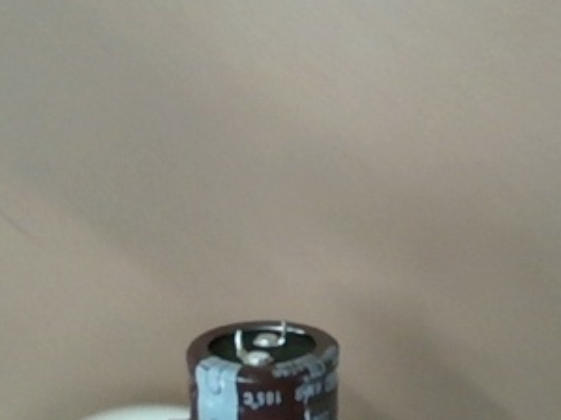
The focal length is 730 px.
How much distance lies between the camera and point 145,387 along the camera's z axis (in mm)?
266

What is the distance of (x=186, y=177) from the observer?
0.249m

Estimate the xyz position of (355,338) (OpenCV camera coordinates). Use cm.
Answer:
(2.5, 4.3, 24.3)

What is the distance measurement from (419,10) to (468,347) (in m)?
0.108

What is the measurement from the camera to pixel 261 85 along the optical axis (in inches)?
9.36

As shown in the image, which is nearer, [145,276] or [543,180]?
[543,180]

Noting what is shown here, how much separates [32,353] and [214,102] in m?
0.120

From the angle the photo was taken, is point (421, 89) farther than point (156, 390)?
No

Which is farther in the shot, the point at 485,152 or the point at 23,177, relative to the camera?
the point at 23,177

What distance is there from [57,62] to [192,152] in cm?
5.8

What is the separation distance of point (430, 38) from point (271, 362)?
127 millimetres

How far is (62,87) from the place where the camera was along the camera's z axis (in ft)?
0.840

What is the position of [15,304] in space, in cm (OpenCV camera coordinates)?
(-9.9, 3.5, 27.5)

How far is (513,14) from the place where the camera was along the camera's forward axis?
21.5cm

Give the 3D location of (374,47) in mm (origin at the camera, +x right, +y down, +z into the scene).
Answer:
(29, -51, 227)

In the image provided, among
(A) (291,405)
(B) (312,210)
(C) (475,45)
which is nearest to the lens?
(A) (291,405)

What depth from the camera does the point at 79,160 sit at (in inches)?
10.18

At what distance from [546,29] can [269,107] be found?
89mm

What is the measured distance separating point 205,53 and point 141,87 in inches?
1.01

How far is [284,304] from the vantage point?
247 millimetres

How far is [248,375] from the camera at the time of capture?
13.2cm

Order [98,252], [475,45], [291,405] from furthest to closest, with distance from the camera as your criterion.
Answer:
[98,252] → [475,45] → [291,405]

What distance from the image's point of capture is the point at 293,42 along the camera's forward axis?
233 millimetres
